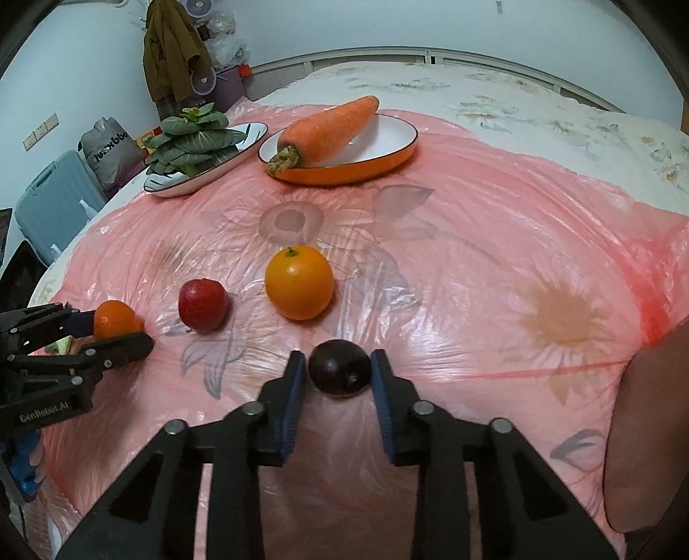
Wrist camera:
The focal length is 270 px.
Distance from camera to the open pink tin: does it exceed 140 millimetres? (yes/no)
no open pink tin in view
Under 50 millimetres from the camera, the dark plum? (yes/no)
no
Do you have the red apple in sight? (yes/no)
yes
